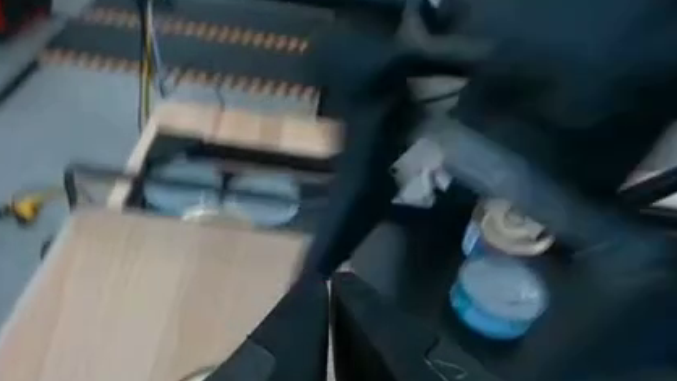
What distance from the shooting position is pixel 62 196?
1.718 m

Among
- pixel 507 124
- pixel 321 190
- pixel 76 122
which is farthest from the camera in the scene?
pixel 76 122

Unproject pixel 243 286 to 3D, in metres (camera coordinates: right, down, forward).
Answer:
(-0.062, 0.062, 0.337)

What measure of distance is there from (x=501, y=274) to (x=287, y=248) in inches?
10.96

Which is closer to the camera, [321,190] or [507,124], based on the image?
[507,124]

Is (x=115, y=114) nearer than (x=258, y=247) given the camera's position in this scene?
No

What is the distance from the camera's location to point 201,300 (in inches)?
12.63

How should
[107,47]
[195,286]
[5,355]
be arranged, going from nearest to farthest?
[5,355] → [195,286] → [107,47]

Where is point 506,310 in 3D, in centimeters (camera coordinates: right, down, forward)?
(16.1, 11.7, 52.6)

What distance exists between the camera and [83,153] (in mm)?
1904

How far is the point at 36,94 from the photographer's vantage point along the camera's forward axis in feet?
6.965

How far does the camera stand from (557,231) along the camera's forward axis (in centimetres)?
18.8

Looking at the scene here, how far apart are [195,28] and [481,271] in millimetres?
2522

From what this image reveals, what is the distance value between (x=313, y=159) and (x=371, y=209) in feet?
1.567

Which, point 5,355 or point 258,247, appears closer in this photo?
point 5,355

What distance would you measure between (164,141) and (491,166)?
53.3 centimetres

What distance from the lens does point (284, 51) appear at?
267.5 centimetres

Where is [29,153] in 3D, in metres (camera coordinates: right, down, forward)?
(-1.155, -0.140, 1.847)

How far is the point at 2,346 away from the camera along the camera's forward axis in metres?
0.267

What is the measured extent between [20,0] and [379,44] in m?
2.898

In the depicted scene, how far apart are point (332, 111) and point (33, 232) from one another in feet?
5.560

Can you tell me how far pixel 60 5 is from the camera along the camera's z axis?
277.2 centimetres

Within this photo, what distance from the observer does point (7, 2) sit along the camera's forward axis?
2.357 meters
